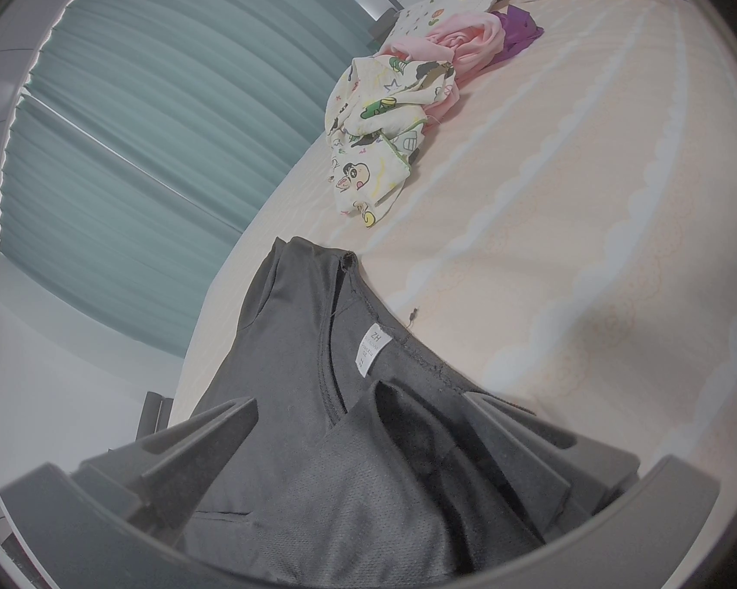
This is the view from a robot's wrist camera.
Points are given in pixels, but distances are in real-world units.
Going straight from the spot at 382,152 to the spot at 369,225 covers 0.076m.
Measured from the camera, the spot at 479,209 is 0.140m away.
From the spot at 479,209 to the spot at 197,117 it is 1.684m.
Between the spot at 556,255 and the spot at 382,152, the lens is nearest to the spot at 556,255.
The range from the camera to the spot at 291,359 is 0.202m.
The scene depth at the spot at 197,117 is 0.898m.
